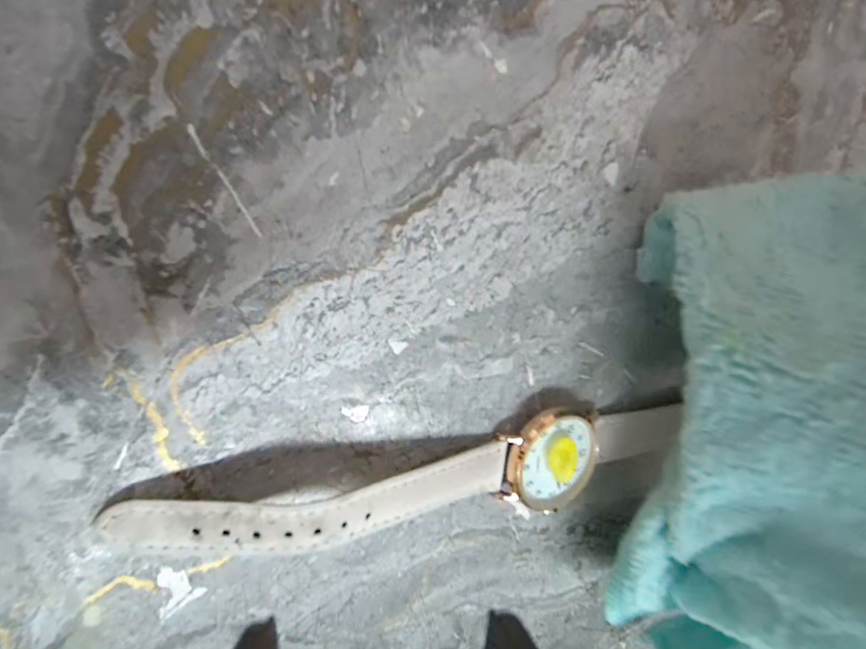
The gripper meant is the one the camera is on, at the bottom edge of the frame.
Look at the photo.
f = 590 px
the white-strapped watch seen at [535, 465] offset left or right of the jaws: right by 0.045 m
remaining TCP advance to the white-strapped watch seen at [535, 465]: 0.072 m
